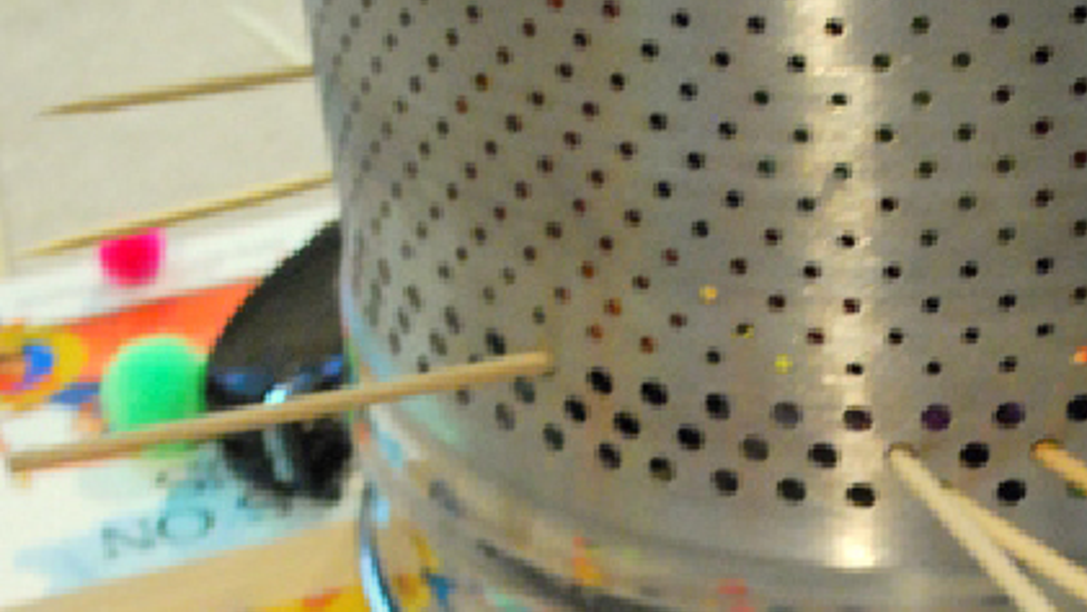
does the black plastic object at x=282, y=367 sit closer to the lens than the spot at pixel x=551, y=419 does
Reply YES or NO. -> NO
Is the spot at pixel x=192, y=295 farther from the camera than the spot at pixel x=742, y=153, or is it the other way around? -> The spot at pixel x=192, y=295
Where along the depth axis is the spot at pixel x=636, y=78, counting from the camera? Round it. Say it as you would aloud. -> Fifty centimetres
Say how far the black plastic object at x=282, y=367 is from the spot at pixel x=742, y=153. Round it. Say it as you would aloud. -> Nineteen centimetres
